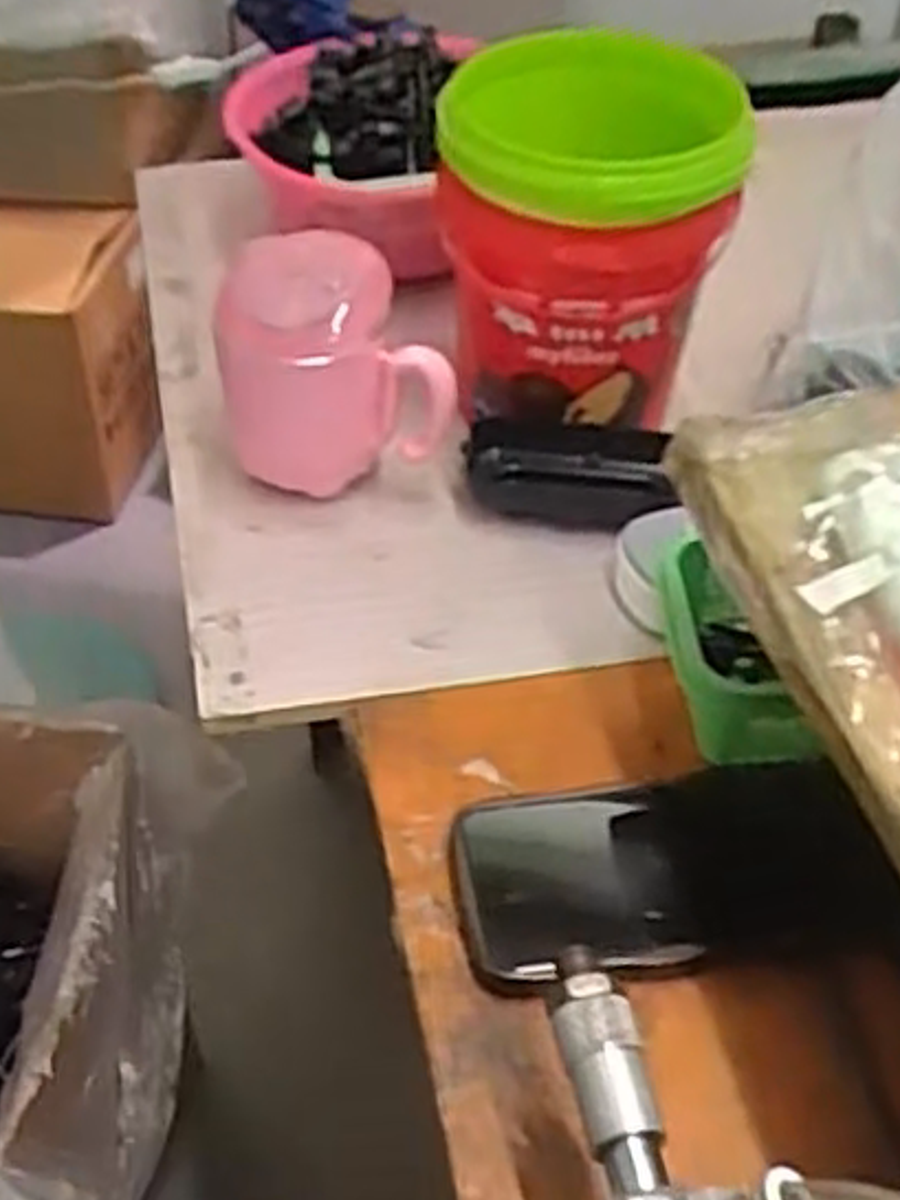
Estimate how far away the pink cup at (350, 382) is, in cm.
61.0
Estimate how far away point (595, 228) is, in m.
0.560
